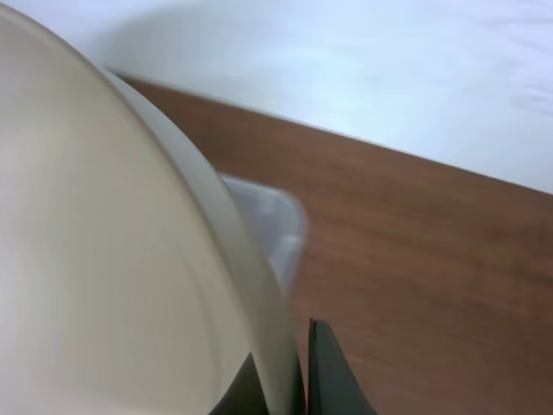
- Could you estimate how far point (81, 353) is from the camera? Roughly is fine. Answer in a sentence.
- The distance between the lens and point (81, 353) is 130 millimetres.
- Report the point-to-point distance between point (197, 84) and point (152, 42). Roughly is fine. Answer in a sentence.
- The actual distance between point (197, 84) and point (152, 42) is close to 69 millimetres.
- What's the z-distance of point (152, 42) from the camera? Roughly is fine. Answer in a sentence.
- The scene depth at point (152, 42) is 426 millimetres.
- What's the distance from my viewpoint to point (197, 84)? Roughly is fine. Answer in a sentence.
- From the look of it, point (197, 84) is 466 millimetres from the camera.
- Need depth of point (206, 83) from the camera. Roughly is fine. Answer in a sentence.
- The camera sees point (206, 83) at a depth of 457 millimetres.
